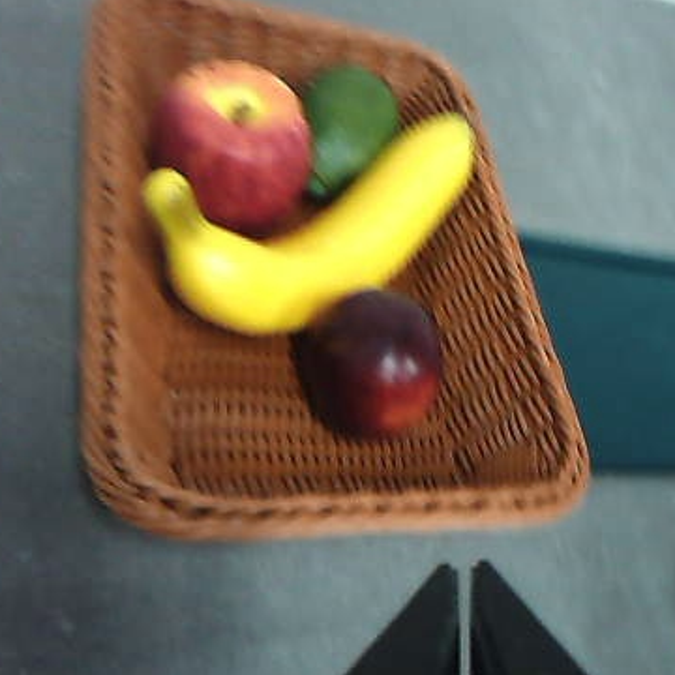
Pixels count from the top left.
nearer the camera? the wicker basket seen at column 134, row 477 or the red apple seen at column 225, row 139 wicker basket
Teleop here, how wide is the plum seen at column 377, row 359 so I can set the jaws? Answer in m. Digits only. 0.063
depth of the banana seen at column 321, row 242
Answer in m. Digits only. 0.379
